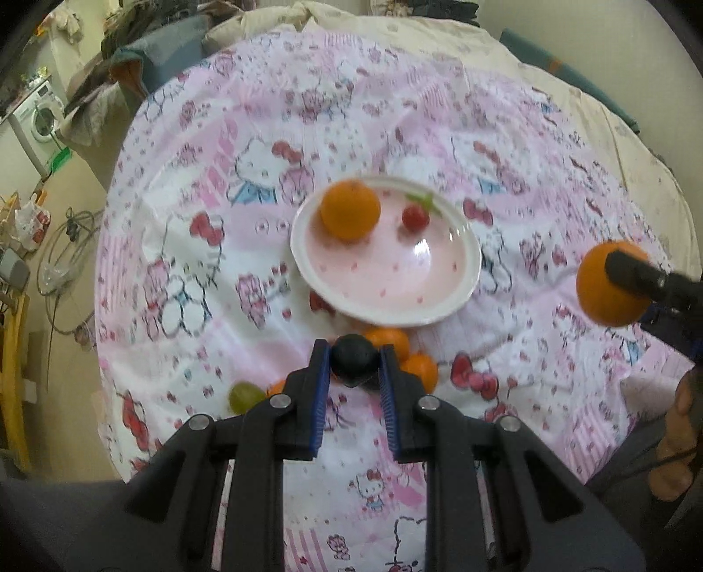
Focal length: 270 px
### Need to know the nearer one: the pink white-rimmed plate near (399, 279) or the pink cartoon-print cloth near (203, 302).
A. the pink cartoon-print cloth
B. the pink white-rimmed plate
A

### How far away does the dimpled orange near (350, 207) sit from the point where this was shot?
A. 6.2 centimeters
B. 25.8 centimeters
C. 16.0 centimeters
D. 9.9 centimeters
B

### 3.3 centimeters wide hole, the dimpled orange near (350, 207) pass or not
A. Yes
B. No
B

